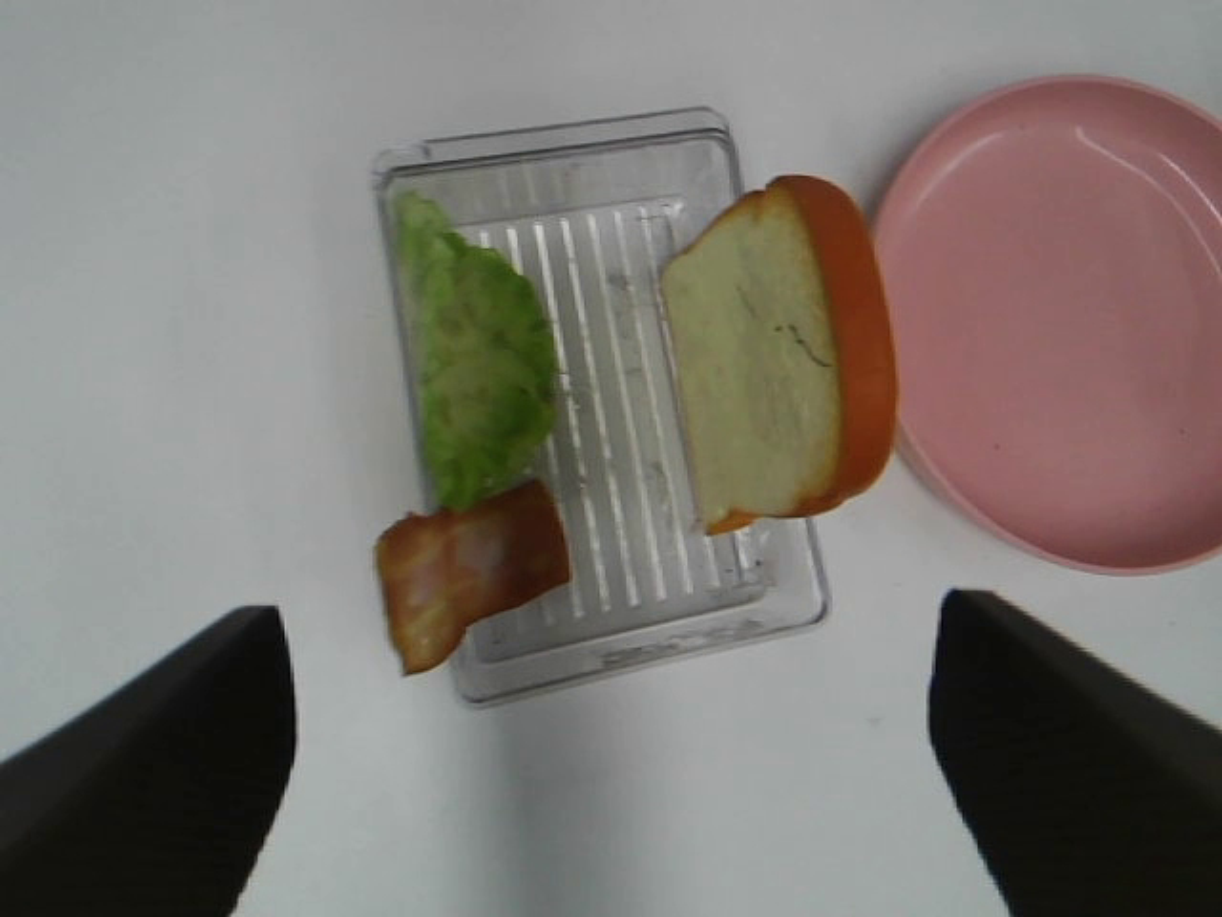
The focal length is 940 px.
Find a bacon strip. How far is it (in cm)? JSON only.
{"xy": [426, 549], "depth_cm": 29.2}
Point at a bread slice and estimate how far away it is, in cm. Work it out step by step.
Pixel: (774, 297)
Edge pixels: (756, 192), (809, 515)
Size in the image = sqrt((809 - 756)**2 + (515 - 192)**2) = 327 px
Physical size ~ 9.9 cm
Distance = focal length * physical size / size in the image = 940 * 9.9 / 327 = 28.5 cm
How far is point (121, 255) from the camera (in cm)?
35.9
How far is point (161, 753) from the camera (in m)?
0.09
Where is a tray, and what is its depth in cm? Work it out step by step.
Pixel: (592, 201)
Edge pixels: (534, 131), (647, 661)
Size in the image = sqrt((647 - 534)**2 + (661 - 131)**2) = 542 px
Physical size ~ 20.5 cm
Distance = focal length * physical size / size in the image = 940 * 20.5 / 542 = 35.6 cm
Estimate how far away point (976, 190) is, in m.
0.41
